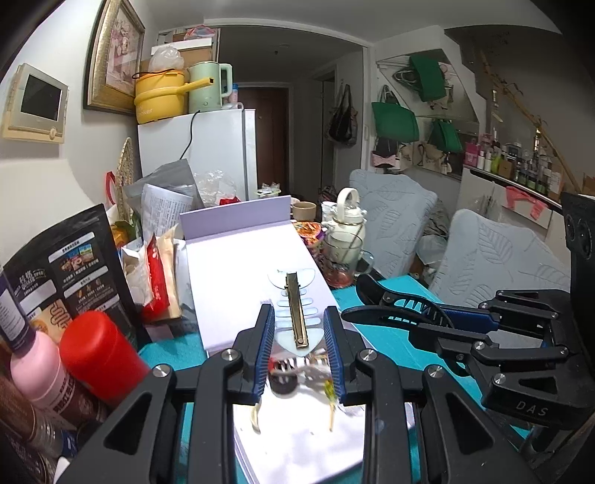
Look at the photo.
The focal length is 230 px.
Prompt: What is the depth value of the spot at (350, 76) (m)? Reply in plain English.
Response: The depth of the spot at (350, 76) is 1.666 m.

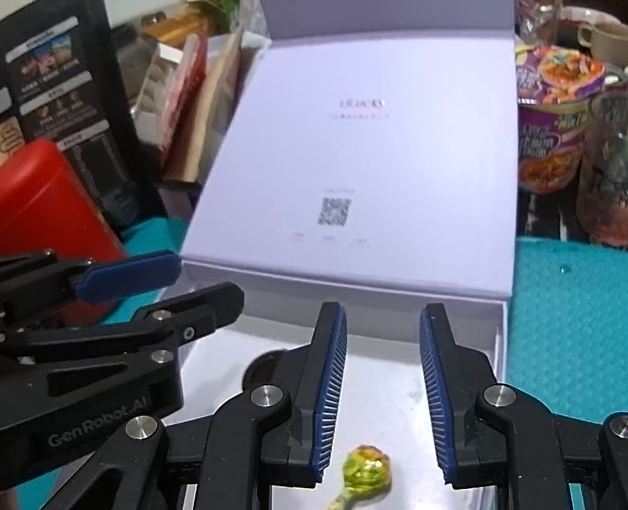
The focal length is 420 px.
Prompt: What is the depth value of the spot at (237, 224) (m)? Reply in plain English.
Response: The depth of the spot at (237, 224) is 0.286 m.

